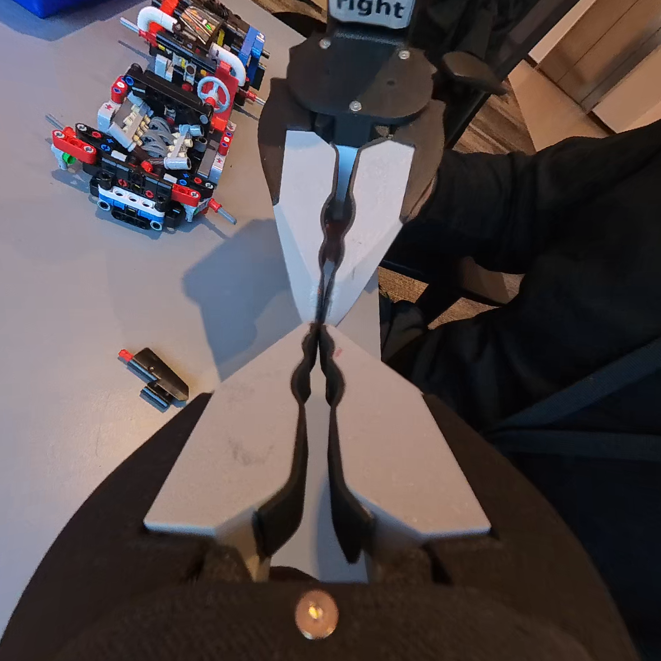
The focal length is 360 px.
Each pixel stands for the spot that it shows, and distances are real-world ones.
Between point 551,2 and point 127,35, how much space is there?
111.4cm

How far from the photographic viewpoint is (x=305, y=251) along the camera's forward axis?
164mm

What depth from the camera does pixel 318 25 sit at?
1.883ft

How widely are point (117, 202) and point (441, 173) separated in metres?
0.287

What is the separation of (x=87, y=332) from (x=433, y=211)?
0.322 meters

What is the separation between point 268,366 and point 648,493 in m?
0.241

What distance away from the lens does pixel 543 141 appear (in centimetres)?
402.6

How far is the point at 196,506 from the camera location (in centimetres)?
6.4

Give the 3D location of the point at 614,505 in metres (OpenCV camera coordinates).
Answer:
(0.170, 0.108, 0.216)

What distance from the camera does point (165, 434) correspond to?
80mm

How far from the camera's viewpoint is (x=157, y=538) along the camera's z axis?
0.059m

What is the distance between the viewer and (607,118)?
17.391 feet

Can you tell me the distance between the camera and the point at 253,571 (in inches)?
2.73

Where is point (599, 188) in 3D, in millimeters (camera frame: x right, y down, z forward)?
(240, -124, 348)

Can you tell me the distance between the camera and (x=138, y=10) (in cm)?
37.3

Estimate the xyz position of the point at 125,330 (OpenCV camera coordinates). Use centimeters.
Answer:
(-12.3, 0.2, 21.3)

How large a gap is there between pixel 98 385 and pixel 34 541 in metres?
0.076

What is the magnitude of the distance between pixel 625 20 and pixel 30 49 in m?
6.805
